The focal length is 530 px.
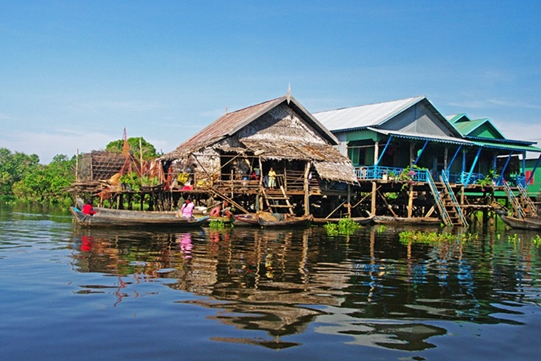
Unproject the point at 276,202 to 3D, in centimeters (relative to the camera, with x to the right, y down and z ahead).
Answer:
(24, 97, 2289)

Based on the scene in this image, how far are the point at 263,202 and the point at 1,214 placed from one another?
467 inches

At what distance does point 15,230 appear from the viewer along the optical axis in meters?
16.1

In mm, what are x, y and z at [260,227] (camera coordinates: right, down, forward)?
(-370, 1726, 19443)

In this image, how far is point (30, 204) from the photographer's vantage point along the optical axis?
1445 inches

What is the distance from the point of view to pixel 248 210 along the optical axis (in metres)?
21.9

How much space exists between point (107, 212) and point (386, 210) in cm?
1491

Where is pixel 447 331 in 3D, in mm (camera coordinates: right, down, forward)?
(2000, 1711, 5951)

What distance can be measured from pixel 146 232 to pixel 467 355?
1289 cm

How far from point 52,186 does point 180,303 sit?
31608mm

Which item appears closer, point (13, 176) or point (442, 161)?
point (442, 161)

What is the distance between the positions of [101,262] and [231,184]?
35.1ft

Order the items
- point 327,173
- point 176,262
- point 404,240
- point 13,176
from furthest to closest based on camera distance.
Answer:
1. point 13,176
2. point 327,173
3. point 404,240
4. point 176,262

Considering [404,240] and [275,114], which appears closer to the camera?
[404,240]

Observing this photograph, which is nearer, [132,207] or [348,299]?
[348,299]

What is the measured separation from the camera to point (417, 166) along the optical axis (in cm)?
2633

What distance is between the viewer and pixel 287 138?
23588 millimetres

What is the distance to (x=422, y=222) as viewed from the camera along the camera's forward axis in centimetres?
2345

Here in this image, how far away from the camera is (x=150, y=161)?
89.2 feet

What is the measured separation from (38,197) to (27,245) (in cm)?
2665

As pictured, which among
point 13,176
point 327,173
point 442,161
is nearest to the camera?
point 327,173

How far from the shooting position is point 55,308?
6.41m

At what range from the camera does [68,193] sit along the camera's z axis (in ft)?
116
